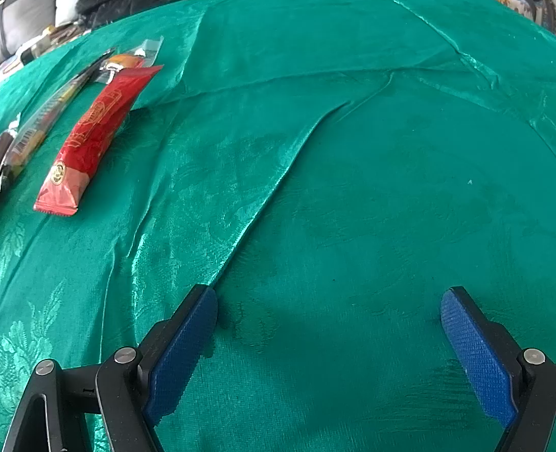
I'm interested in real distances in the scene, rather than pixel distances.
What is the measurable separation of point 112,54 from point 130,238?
0.925ft

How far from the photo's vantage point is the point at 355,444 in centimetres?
8.4

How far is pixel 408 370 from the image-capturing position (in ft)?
0.310

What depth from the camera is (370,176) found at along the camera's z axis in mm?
143

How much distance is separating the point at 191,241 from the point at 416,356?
0.103 metres

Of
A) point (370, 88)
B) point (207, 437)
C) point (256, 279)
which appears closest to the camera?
point (207, 437)

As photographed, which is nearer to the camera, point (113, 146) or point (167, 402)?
point (167, 402)

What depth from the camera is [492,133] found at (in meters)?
0.150

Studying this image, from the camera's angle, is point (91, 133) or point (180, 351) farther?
point (91, 133)

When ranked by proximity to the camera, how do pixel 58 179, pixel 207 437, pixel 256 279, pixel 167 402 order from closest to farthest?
1. pixel 167 402
2. pixel 207 437
3. pixel 256 279
4. pixel 58 179

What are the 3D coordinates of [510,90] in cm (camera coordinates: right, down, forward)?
(17.2, -10.2, 17.3)

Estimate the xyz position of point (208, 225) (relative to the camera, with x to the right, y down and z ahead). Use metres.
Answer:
(-0.031, 0.000, 0.140)

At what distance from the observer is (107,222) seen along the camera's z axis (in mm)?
150

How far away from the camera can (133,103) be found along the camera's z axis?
194mm

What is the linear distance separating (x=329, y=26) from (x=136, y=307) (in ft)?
0.911

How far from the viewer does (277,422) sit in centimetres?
9.2

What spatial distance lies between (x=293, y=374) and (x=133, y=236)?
0.097m

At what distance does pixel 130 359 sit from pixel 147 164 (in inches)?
4.91

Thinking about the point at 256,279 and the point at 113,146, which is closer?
the point at 256,279

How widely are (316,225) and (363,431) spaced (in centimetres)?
8.4

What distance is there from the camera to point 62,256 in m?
0.142

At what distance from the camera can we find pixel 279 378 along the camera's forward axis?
10.1 centimetres

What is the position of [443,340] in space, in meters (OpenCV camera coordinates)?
(0.059, 0.043, 0.097)
